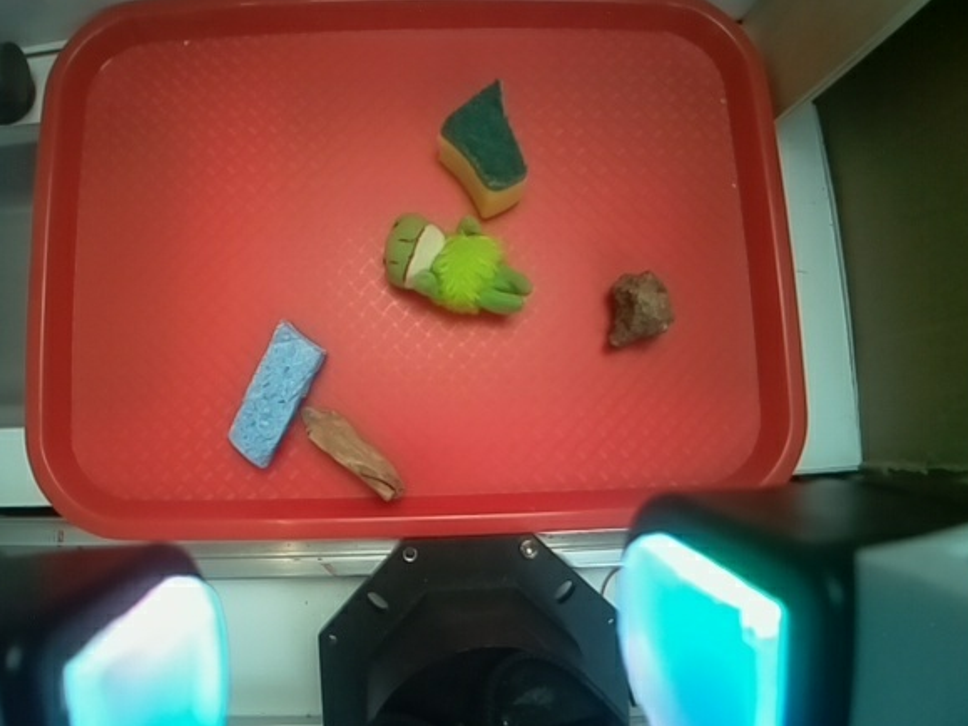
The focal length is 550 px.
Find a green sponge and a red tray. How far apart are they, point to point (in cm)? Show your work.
Green sponge: at (487, 149), depth: about 28.3 cm
Red tray: at (71, 275), depth: about 29.8 cm
Offset in the image plane: about 23.8 cm
Depth offset = 29.8 - 28.3 = 1.5 cm
Straight-line distance = sqrt(offset in the image plane^2 + depth offset^2) = sqrt(23.8^2 + 1.5^2) = 23.8 cm
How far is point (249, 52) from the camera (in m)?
0.31
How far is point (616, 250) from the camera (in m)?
0.30
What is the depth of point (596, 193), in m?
0.30
